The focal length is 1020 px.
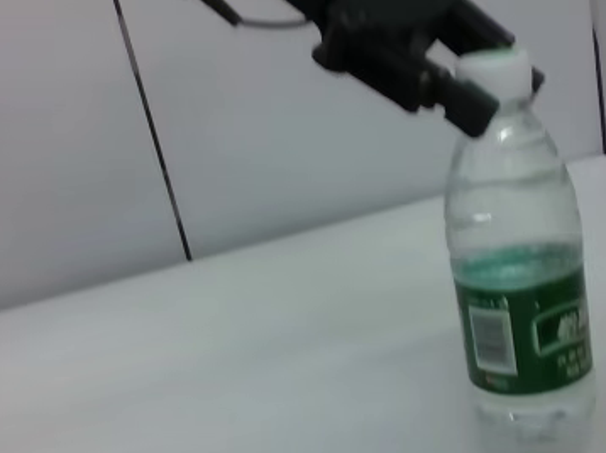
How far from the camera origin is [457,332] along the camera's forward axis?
2.200 ft

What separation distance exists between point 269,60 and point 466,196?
435 millimetres

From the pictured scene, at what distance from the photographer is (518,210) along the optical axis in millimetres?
453

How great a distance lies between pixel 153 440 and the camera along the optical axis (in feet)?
2.032

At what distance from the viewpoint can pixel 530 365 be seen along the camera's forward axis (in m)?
0.468

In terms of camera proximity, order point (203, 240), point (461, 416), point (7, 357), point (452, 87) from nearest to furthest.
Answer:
point (452, 87) → point (461, 416) → point (7, 357) → point (203, 240)

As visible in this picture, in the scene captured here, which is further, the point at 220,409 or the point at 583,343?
the point at 220,409

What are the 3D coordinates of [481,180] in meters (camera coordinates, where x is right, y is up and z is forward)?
(0.080, 0.021, 0.458)

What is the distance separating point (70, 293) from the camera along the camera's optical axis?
89.6 cm

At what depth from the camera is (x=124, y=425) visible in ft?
2.120

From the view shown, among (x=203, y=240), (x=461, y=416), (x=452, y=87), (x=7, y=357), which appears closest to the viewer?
(x=452, y=87)

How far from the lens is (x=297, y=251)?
0.878 metres

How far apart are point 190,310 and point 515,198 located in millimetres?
398

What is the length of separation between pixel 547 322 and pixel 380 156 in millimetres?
470

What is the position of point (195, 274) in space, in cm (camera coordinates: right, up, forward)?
(-9.0, -4.1, 87.3)

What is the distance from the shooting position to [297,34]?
0.866 m

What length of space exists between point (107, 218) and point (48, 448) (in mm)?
284

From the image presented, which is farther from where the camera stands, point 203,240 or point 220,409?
point 203,240

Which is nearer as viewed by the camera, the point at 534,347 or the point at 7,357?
the point at 534,347

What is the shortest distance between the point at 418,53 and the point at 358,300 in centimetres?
32.4

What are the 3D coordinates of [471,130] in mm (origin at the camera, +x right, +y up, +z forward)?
(75, 43, 455)

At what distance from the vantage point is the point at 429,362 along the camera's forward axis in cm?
63.8

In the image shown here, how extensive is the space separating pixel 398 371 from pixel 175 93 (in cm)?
34.1
